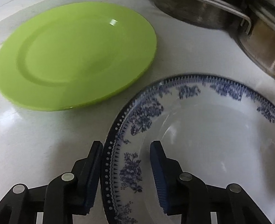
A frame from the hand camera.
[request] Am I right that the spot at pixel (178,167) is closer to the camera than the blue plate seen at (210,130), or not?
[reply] yes
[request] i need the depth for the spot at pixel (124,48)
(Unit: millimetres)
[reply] 183 mm or so.
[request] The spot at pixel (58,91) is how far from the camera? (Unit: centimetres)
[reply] It's roughly 14.1 cm from the lens.
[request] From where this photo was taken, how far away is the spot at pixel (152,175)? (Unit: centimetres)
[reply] It's 11.8 cm away.
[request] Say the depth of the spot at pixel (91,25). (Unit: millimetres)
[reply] Estimated at 210 mm.
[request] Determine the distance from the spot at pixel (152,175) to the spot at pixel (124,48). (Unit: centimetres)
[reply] Just about 13.9 cm.
